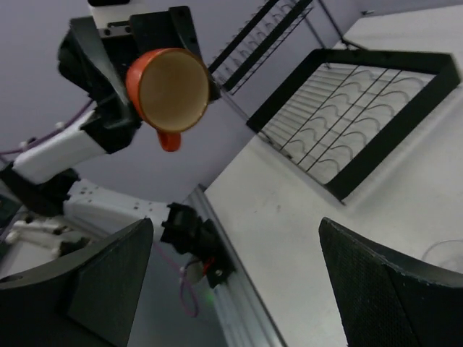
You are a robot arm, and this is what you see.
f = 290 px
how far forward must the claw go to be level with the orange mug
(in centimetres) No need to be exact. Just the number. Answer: 11
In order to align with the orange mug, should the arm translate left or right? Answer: left
